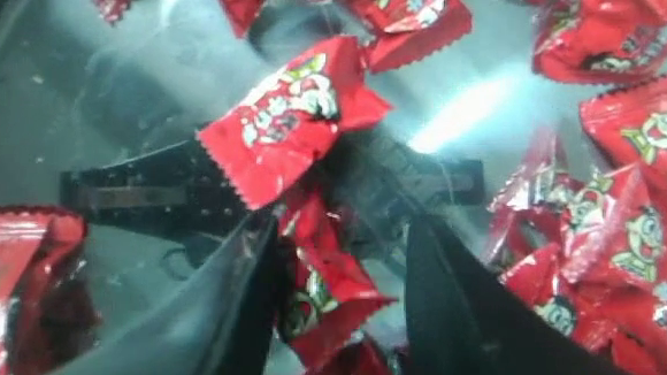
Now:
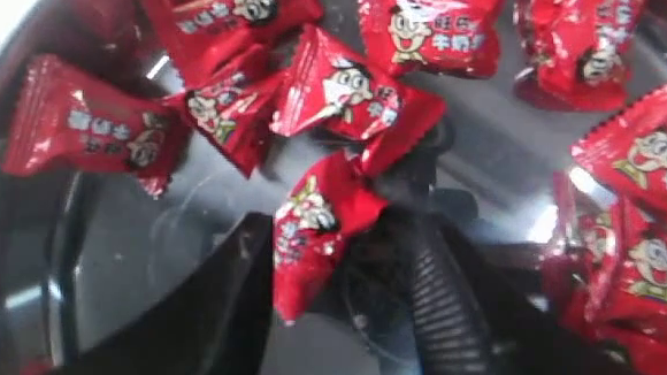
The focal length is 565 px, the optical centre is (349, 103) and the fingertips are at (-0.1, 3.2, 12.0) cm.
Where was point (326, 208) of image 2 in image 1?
[330, 93]
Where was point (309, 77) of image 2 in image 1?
out of view
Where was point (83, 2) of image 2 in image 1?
out of view
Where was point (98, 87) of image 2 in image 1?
out of view
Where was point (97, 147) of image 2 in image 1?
out of view
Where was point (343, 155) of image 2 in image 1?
[355, 42]
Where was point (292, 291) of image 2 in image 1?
[263, 175]
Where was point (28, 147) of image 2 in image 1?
out of view
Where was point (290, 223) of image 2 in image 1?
[281, 99]
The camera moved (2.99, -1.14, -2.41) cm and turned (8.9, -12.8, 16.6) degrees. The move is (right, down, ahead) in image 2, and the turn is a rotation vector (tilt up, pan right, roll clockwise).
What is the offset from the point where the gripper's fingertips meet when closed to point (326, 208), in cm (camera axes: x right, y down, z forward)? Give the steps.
Same point in image 1: (330, 93)
Lens distortion: small
Without the rotation = (330, 93) rotated by (-8.9, 12.8, -16.6) degrees = (467, 168)
Parallax in x = 467 - 326 = 141 px
Pixels from centre = 467 - 349 = 118 px
Depth = (focal length * move right - pixels from centre * move ahead) / parallax = (565 * 2.99 - 118 * (-2.41)) / 141 = (1689.35 - (-284.38)) / 141 = 1973.73 / 141 = 14.0 cm
Right of the camera = (x - centre x) * depth / focal length = (326 - 349) * 14.0 / 565 = -0.6 cm
Down from the camera = (y - centre y) * depth / focal length = (208 - 103) * 14.0 / 565 = 2.6 cm
From the fingertips = (right, down, depth) - fingertips = (-0.6, 2.6, 14.0) - (-0.1, 3.2, 12.0) = (-0.5, -0.6, 2.0) cm
Would the fingertips close on that exact spot? no
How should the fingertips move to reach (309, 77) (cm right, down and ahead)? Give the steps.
Same point in image 1: out of view, so can't triangulate
Estimated depth: about 14.0 cm
Right of the camera = (x - centre x) * depth / focal length = (309 - 349) * 14.0 / 565 = -1.0 cm
Down from the camera = (y - centre y) * depth / focal length = (77 - 103) * 14.0 / 565 = -0.6 cm
From the fingertips = (right, down, depth) - fingertips = (-1.0, -0.6, 14.0) - (-0.1, 3.2, 12.0) = (-0.9, -3.8, 2.0) cm
Would the fingertips close on that exact spot? no
